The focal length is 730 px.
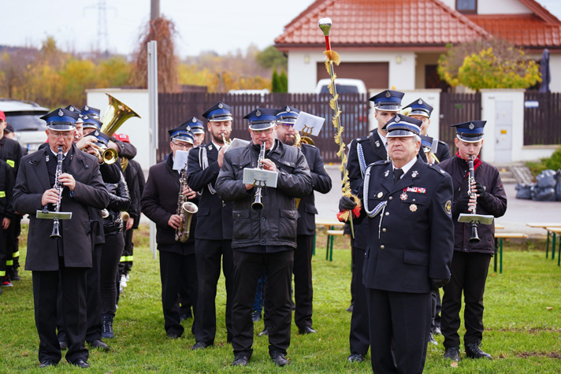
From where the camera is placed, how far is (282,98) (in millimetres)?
23439

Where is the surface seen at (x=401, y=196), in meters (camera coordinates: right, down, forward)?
(0.93, 0.07, 5.58)

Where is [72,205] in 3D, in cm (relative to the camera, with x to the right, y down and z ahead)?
(-182, 17, 631)

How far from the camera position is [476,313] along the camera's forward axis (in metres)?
6.76

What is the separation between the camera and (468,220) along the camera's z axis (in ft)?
21.0

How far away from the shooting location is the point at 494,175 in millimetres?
6854

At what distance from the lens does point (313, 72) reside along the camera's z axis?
28.8m

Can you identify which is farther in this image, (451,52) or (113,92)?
(451,52)

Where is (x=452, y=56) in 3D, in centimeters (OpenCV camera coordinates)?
(616, -468, 2620)

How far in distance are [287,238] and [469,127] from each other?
6.35 feet

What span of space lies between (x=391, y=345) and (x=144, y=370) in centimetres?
220

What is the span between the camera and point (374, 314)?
570 centimetres

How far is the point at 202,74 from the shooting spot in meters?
50.3

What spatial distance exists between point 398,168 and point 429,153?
4.73 ft

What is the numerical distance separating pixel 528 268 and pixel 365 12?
65.8 feet

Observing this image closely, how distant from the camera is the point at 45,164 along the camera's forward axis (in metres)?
6.36

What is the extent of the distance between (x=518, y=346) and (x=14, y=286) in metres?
6.92

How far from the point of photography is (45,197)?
6.00 m

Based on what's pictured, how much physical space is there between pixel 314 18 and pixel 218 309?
21912 mm

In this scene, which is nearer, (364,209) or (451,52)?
(364,209)

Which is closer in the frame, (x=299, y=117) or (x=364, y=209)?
(x=364, y=209)

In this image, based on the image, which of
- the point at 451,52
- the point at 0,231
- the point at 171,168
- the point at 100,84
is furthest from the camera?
the point at 100,84

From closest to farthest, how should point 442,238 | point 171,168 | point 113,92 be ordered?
point 442,238 < point 171,168 < point 113,92
